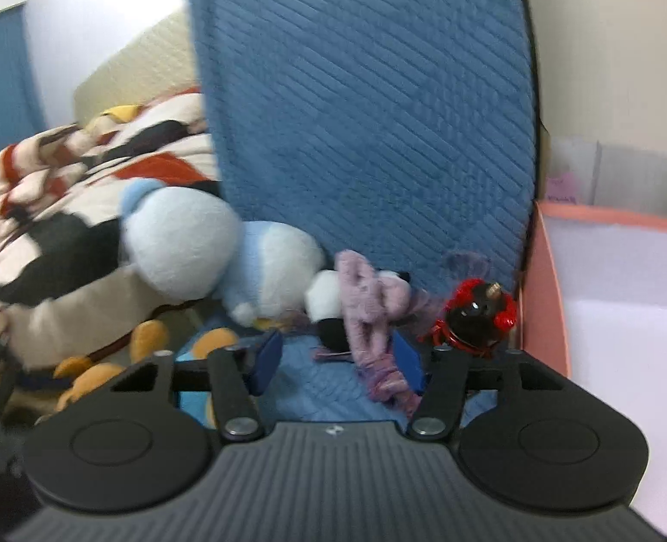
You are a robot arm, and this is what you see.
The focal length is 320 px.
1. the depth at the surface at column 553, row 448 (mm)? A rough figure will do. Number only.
44
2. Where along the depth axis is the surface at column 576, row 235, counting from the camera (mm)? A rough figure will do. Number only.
247
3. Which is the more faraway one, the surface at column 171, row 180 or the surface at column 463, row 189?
surface at column 171, row 180
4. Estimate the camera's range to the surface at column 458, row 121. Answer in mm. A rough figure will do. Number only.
234
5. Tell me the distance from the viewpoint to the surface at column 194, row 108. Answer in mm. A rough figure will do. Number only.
626
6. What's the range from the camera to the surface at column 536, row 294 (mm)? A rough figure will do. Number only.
227
